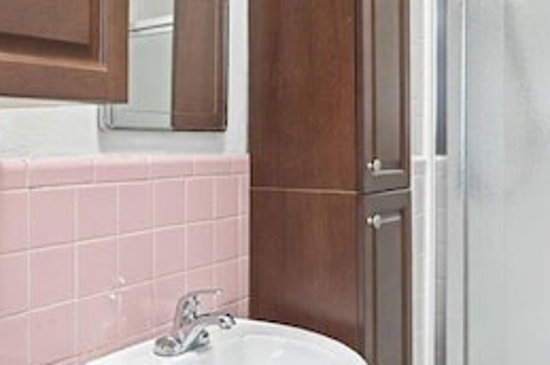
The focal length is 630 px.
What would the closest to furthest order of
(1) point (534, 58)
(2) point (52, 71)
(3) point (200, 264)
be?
(2) point (52, 71) < (3) point (200, 264) < (1) point (534, 58)

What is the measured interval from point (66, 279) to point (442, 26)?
1.34 metres

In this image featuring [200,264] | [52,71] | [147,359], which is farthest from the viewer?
[200,264]

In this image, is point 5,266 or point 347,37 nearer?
point 5,266

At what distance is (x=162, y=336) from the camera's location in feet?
4.28

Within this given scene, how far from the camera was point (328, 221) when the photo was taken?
4.88 ft

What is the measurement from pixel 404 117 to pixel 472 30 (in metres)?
0.46

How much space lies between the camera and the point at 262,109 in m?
1.57

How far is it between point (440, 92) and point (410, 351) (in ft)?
2.38

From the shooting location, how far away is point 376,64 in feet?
4.94

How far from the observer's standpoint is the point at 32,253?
3.32ft

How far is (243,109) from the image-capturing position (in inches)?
62.6

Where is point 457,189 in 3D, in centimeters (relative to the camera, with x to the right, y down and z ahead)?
(52, 2, 200)

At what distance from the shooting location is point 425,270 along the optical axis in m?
1.91

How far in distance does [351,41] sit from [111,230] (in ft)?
2.23

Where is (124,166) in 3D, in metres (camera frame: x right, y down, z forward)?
(-0.30, -0.03, 1.20)

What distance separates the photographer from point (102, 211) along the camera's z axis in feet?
3.78

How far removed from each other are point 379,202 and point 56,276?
790 millimetres

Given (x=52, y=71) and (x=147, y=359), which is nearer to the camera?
(x=52, y=71)

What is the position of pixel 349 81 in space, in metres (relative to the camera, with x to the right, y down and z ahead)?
(0.15, -0.23, 1.44)

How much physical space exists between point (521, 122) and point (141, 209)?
1194 millimetres

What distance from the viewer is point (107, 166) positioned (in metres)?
1.16

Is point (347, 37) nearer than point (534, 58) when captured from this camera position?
Yes
